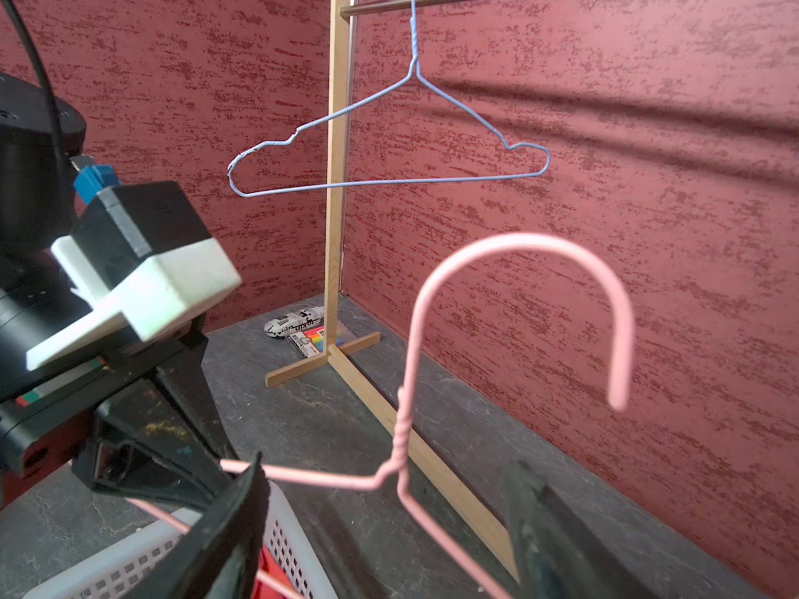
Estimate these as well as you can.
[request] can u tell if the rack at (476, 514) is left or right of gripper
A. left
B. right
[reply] B.
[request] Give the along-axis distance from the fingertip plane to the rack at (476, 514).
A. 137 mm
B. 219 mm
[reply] B.
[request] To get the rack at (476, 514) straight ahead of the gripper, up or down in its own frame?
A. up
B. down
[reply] B.
